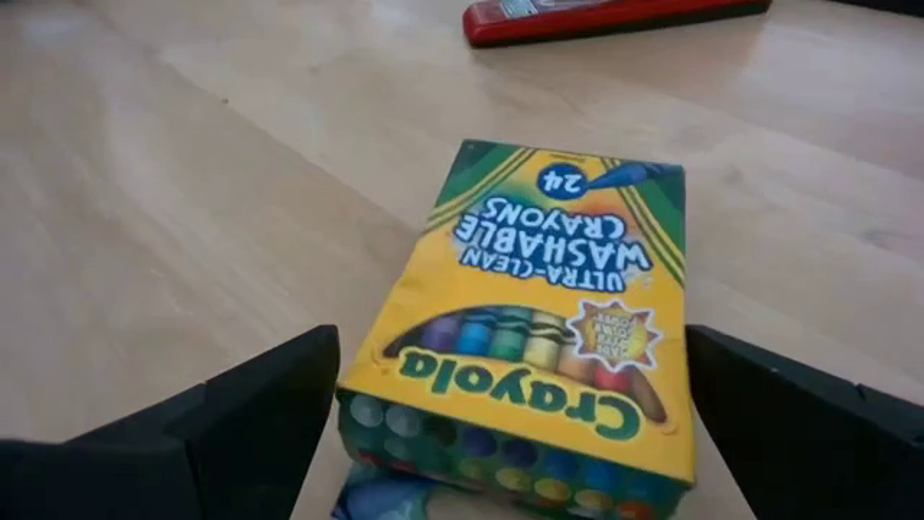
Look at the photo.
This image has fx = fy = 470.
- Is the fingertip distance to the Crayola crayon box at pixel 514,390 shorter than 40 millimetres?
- yes
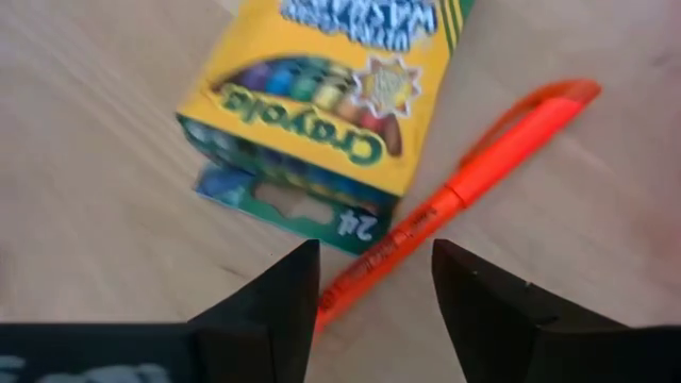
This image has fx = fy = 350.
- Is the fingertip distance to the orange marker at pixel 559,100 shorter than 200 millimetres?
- yes
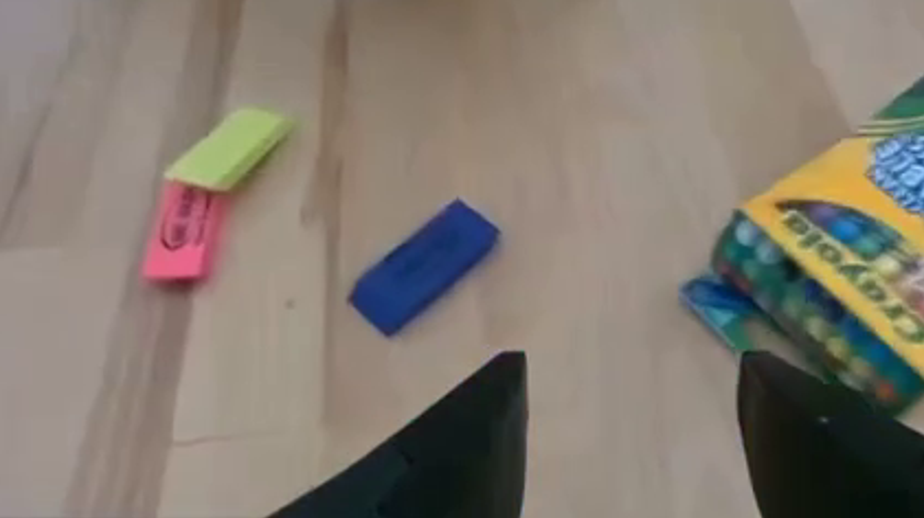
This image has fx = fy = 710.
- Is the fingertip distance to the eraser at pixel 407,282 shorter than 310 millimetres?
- yes
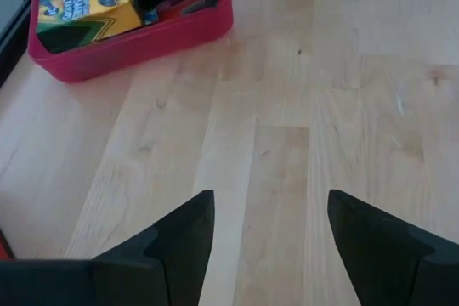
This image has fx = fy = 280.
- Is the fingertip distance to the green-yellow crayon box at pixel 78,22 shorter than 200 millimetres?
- no
